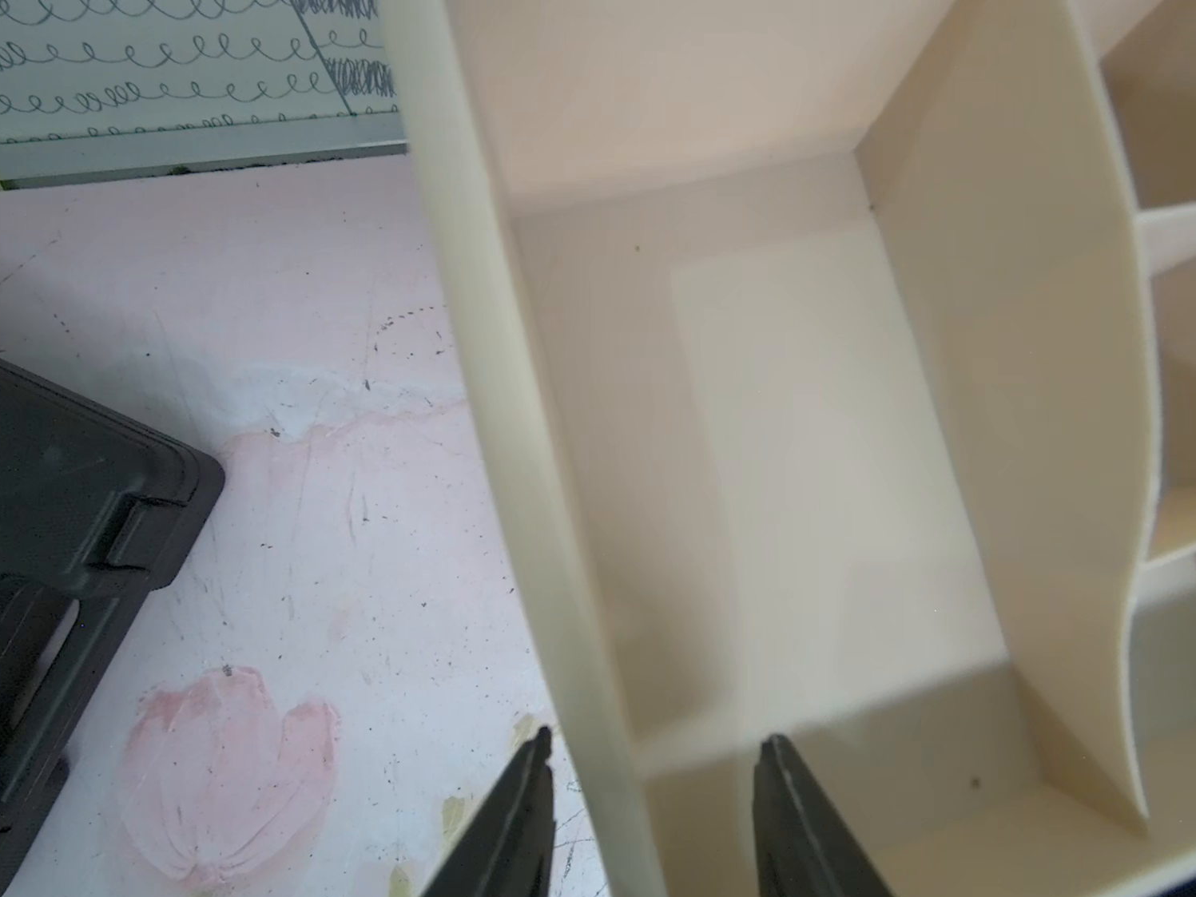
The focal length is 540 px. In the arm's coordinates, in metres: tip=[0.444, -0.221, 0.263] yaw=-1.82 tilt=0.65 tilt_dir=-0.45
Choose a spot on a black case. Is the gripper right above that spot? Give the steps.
Black case: at (55, 504)
Where the gripper would land: (656, 772)
Offset right in the picture: about -0.245 m
Offset up in the picture: about 0.058 m
Picture right, in the arm's axes = (cos(yaw), sin(yaw)) = (cos(-1.82), sin(-1.82)) = (-0.247, -0.969)
Picture up, in the arm's axes = (-sin(yaw), cos(yaw)) = (0.969, -0.247)
Move = offset right * picture right + offset up * picture up = -0.245 * (-0.247, -0.969) + 0.058 * (0.969, -0.247) = (0.117, 0.223) m
Goal = tip + move = (0.444, -0.221) + (0.117, 0.223) = (0.561, 0.002) m
Length of the move = sqrt(0.117^2 + 0.223^2) = 0.252 m
Lined up (within 0.02 m)? 0.252 >= 0.02, so no
